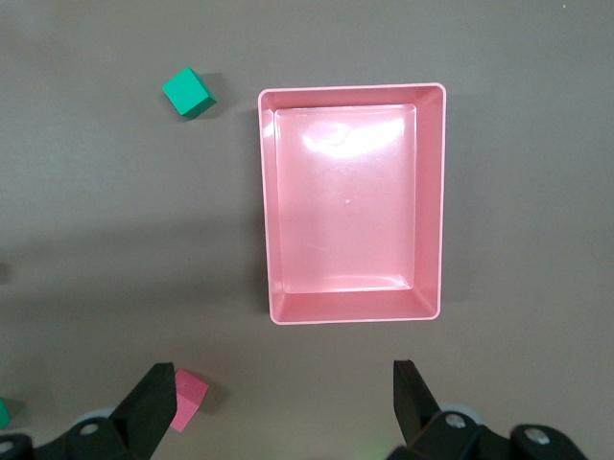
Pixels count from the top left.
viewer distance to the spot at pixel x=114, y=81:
56.7 centimetres
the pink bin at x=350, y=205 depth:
59.9 centimetres
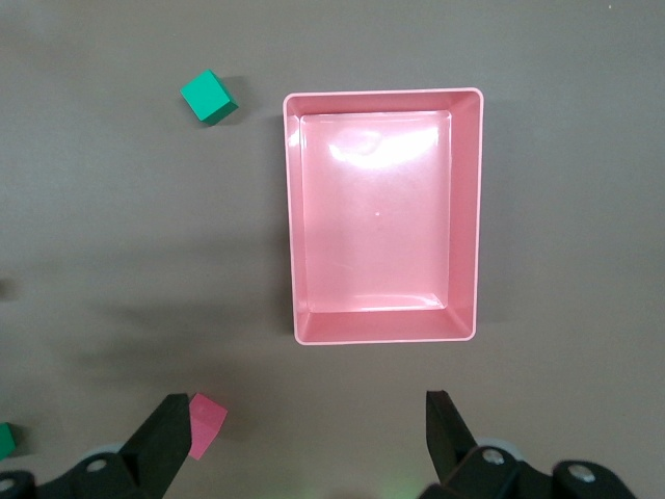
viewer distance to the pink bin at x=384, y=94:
49.2 centimetres
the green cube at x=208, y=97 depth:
52.9 centimetres
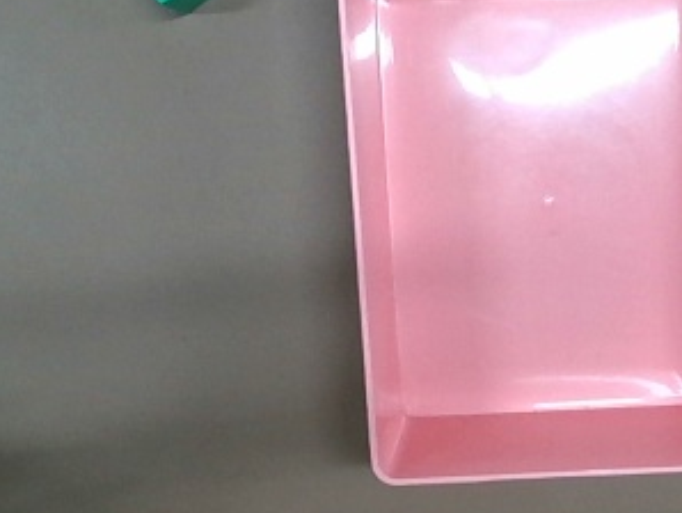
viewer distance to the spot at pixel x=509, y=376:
62.7 centimetres
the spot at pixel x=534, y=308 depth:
61.6 centimetres
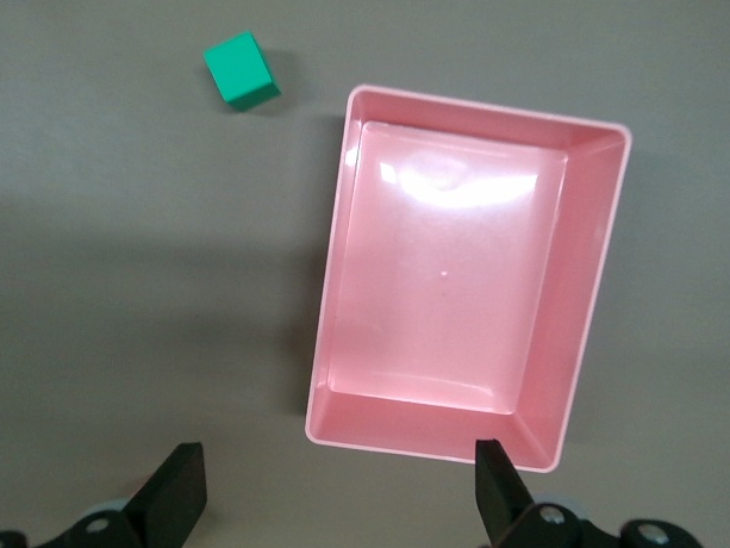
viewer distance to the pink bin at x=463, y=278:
50.5 centimetres
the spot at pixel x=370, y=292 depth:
51.0 centimetres
